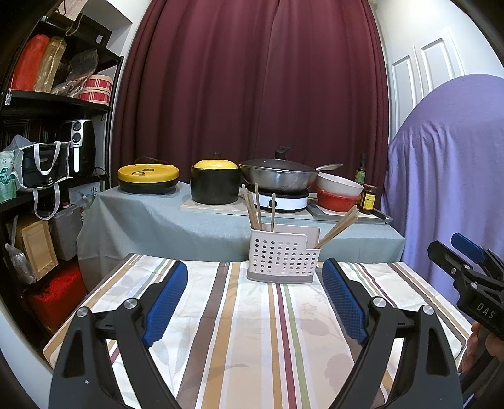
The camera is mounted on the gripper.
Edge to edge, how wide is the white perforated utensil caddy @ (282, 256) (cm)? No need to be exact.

18

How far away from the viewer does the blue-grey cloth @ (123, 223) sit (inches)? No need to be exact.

26

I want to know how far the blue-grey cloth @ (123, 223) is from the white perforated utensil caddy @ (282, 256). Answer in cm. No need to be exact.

63

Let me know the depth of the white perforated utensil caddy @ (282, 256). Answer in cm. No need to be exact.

47

